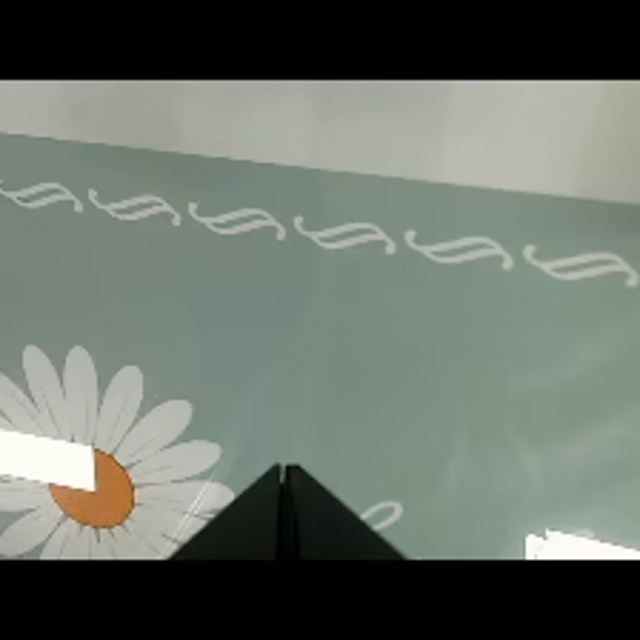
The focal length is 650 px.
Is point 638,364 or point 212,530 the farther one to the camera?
point 638,364

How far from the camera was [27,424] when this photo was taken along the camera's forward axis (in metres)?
0.284

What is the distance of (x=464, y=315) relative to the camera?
0.714ft

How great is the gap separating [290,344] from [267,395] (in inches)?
0.92

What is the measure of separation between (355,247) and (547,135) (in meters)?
0.065

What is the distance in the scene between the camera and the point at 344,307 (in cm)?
22.7

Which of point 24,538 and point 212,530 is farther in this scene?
point 24,538

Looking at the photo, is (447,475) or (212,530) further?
(447,475)

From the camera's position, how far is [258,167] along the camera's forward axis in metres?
0.217

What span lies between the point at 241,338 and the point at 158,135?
0.249ft

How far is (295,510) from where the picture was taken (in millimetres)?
163

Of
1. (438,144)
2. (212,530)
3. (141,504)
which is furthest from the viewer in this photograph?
(141,504)

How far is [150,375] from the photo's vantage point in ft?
0.847

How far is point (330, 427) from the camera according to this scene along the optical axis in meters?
0.246

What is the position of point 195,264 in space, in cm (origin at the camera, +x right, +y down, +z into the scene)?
(-3.0, -3.3, 23.5)

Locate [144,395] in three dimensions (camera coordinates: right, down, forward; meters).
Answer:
(-0.054, 0.016, 0.263)

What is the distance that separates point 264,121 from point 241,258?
46 mm

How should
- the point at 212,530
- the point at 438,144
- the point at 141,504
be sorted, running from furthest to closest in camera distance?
the point at 141,504 → the point at 438,144 → the point at 212,530

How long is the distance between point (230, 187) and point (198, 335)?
0.187 feet

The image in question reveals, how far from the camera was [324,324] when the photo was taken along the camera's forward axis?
231mm

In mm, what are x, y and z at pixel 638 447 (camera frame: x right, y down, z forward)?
(121, 31, 220)

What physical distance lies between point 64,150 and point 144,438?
4.55 inches

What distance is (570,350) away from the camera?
213 mm
